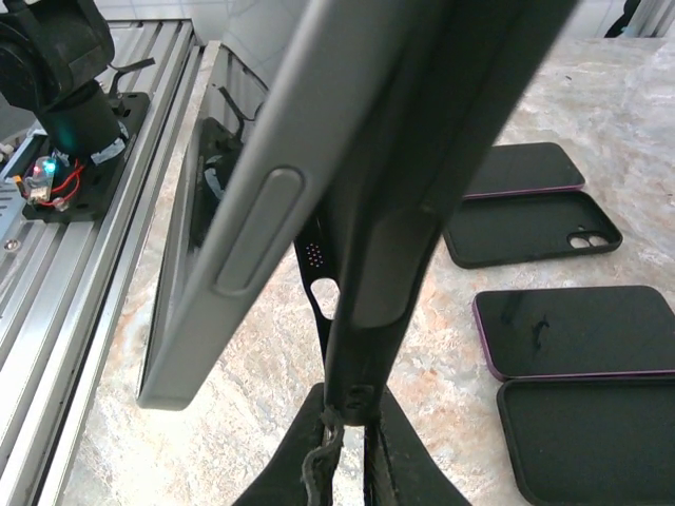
Straight-line distance, the long button at (258, 227) to the spot at pixel (224, 269): 1 cm.
The 3D distance between the black phone case at (512, 230) and the spot at pixel (120, 428) comes to 33 cm.
The range from the camera to the long button at (258, 227) is 6 cm.
